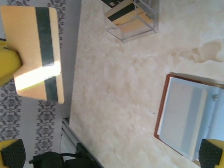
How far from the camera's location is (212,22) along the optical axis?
0.22m

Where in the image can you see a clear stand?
(130, 7)

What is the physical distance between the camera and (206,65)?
0.744 ft

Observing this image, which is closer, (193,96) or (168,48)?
(193,96)

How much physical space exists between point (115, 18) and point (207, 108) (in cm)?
23.2

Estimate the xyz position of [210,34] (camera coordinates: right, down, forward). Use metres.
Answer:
(0.124, -0.062, 0.222)

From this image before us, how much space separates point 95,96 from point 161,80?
0.811 feet

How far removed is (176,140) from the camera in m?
0.25

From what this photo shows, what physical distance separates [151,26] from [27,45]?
0.22 meters

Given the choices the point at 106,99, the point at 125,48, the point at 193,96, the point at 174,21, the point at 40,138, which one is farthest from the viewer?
the point at 40,138

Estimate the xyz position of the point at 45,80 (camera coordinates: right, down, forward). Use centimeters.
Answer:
(-6.2, -0.3, 16.7)

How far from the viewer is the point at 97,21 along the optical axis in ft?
1.69

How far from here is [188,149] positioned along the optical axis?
0.750ft

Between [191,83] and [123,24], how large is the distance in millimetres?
182

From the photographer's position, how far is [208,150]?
87 mm

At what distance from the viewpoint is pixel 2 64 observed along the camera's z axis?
0.16 m

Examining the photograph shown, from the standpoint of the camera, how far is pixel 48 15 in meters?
0.14

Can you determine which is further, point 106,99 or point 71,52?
point 71,52

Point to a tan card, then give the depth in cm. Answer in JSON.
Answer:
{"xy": [135, 25], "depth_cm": 33.8}
